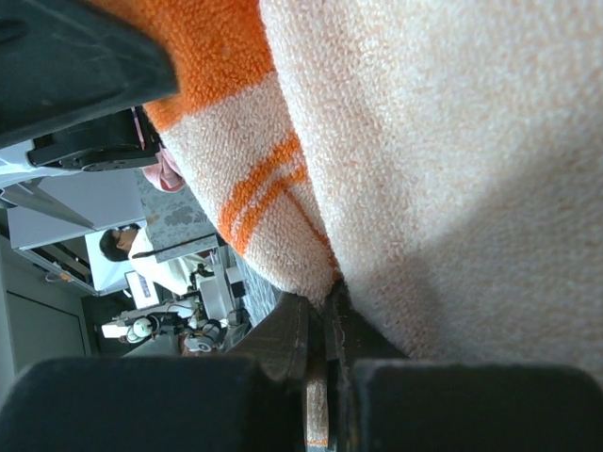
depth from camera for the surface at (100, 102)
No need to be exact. 0.11 m.
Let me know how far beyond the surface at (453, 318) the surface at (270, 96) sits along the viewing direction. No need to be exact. 0.04 m.
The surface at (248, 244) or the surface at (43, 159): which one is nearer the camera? The surface at (248, 244).
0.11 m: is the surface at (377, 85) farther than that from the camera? Nope.
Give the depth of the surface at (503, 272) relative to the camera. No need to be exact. 0.06 m.
